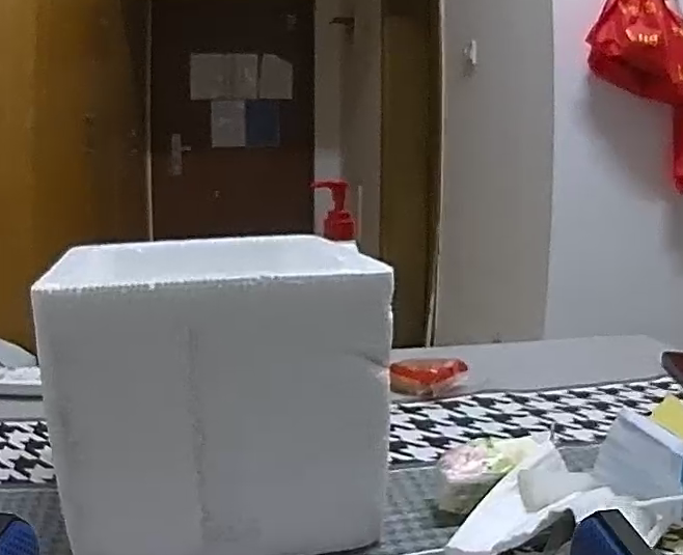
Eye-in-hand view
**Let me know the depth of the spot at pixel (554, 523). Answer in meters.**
I'd say 0.29m.

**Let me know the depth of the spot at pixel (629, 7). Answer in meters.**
I'd say 1.44m.

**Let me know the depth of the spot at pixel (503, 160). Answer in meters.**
I'd say 1.83m.

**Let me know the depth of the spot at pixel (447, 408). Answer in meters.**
I'd say 0.57m.

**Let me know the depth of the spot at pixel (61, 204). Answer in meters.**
I'd say 1.70m.

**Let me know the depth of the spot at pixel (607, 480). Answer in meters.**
I'd say 0.36m.

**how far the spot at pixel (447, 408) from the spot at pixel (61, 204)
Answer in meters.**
Straight line: 1.48m.

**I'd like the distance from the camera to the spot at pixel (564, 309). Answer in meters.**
1.62m, roughly.

